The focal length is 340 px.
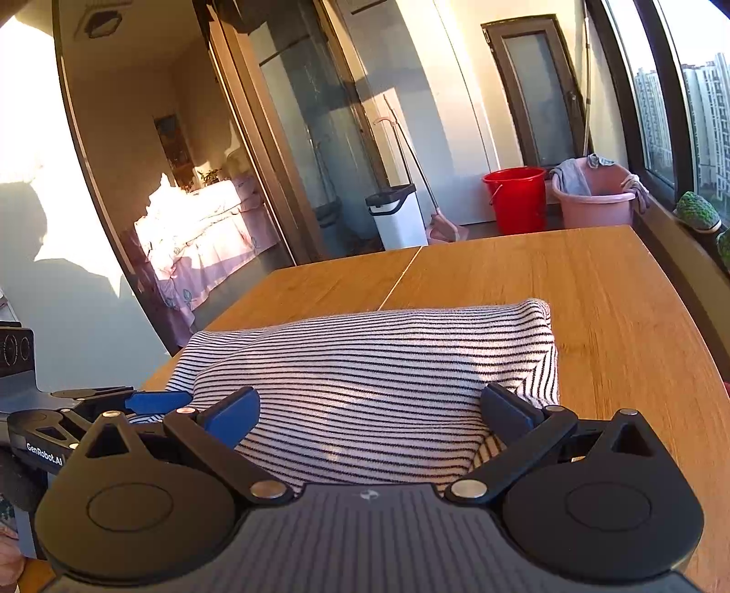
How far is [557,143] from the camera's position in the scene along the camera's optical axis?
1.557 metres

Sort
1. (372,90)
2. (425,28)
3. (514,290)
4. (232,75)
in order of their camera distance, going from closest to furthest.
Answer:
(514,290) → (232,75) → (425,28) → (372,90)

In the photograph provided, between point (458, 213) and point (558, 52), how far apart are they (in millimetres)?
1182

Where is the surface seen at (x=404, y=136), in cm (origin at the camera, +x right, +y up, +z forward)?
(17.8, 91.1, 162.5)

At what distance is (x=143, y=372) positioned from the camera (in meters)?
0.710

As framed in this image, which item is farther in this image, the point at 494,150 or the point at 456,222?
the point at 456,222

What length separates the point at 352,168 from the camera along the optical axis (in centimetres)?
196.3

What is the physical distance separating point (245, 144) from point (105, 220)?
72.1cm

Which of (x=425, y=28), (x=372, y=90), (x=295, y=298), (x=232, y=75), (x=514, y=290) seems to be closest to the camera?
(x=514, y=290)

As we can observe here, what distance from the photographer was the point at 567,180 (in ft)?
4.396

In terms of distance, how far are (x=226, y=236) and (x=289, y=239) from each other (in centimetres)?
51.7

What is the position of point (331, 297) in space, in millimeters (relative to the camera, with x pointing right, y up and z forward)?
(-46, 15, 398)

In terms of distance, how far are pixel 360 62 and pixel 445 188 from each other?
0.932 m

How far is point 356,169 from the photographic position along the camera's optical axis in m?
1.963

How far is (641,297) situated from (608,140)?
1865 mm

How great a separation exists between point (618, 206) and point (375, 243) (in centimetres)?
125.7

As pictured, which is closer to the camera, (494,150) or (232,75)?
(232,75)

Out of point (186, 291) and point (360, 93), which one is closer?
point (186, 291)

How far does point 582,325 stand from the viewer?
213 millimetres

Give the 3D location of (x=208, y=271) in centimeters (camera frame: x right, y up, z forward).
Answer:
(-80.7, 19.5, 156.8)

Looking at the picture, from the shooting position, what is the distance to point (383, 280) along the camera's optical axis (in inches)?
15.23

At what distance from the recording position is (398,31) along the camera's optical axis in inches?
56.91

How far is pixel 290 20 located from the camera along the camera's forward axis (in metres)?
1.535
